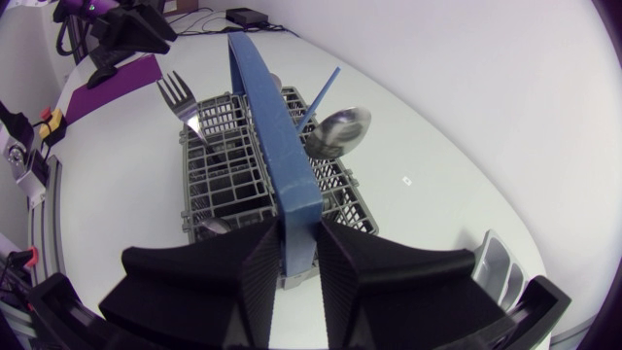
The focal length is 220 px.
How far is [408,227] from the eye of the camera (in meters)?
0.325

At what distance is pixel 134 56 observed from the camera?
576 mm

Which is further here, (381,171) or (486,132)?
(486,132)

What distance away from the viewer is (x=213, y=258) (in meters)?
0.047

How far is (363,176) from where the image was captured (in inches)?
14.95

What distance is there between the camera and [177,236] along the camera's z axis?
0.255 metres

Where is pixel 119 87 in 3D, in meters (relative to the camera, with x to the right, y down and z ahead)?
(-0.527, -0.219, 0.445)

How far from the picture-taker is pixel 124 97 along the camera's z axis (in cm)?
42.2

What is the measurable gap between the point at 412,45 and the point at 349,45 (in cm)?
23.2

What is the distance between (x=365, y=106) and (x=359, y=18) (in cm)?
32.3

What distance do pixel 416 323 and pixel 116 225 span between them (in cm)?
37.4

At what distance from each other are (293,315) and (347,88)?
0.540 m

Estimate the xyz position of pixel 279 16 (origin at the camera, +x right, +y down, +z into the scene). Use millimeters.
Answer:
(-103, -671, 838)

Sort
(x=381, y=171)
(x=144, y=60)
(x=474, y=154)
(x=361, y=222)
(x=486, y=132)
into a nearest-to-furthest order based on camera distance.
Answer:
1. (x=361, y=222)
2. (x=381, y=171)
3. (x=486, y=132)
4. (x=474, y=154)
5. (x=144, y=60)

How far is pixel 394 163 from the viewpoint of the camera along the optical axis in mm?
414

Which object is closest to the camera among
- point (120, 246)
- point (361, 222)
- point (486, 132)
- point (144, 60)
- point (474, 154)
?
point (361, 222)

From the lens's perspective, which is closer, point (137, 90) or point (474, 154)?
point (137, 90)

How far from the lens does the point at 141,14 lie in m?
0.202

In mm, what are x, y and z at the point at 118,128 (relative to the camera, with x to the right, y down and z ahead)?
(-401, -77, 354)

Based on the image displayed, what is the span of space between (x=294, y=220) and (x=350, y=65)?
2.387 feet

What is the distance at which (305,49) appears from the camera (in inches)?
28.49

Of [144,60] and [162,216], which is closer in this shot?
[162,216]

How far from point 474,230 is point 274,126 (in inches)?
18.08
